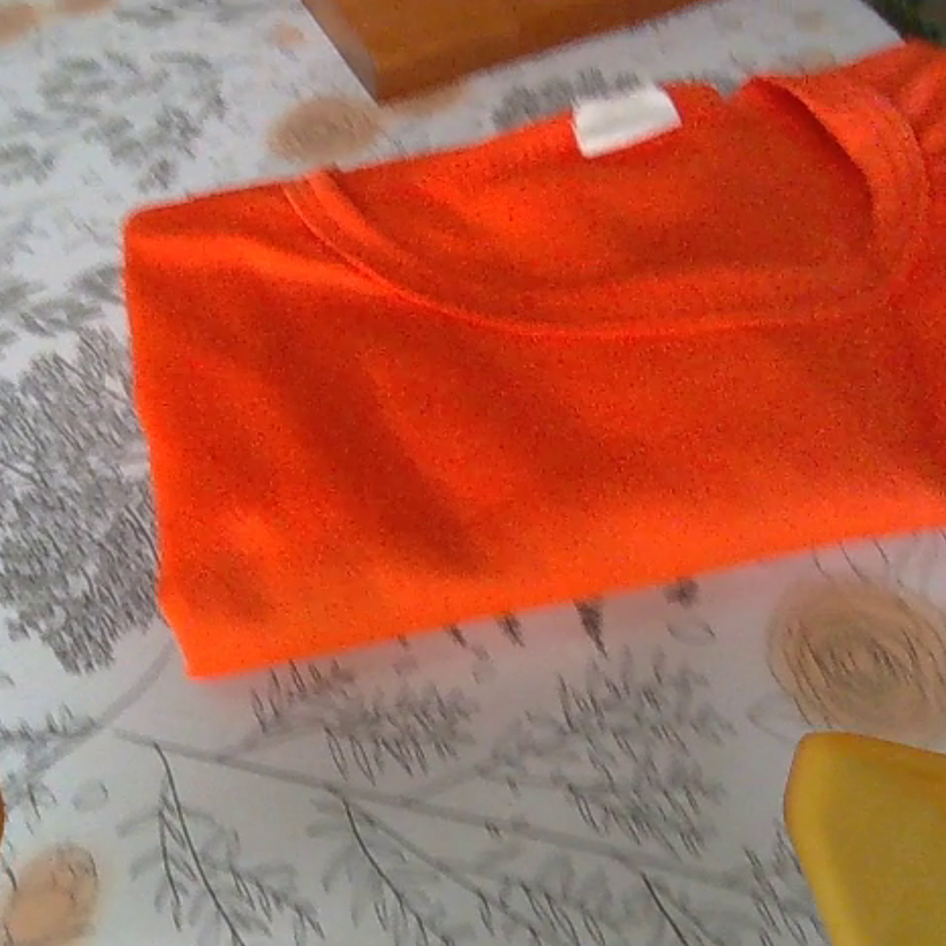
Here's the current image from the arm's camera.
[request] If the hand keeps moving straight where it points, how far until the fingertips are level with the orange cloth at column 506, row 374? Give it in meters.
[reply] 0.101 m
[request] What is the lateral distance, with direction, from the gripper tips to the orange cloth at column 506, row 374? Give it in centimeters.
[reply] 2.7 cm to the right
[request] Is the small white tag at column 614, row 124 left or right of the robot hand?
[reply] Right
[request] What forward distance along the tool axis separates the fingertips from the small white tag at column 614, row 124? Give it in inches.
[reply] 6.2 in
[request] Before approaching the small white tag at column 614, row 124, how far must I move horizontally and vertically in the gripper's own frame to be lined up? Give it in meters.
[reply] 0.061 m to the right; 0.069 m up
